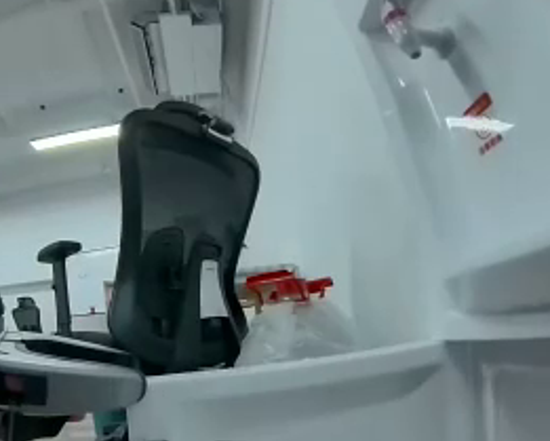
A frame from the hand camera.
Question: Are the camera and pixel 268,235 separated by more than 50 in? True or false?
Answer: true

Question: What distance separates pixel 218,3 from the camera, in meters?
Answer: The camera is 2.548 m from pixel 218,3.

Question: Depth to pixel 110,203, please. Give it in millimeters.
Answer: 4388 mm, roughly.

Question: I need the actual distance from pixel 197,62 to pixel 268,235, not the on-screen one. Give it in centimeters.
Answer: Best guess: 174.6 cm.

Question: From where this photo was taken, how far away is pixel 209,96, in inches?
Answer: Roughly 141.3 in from the viewpoint.

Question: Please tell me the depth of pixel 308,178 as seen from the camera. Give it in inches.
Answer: Estimated at 61.6 in.

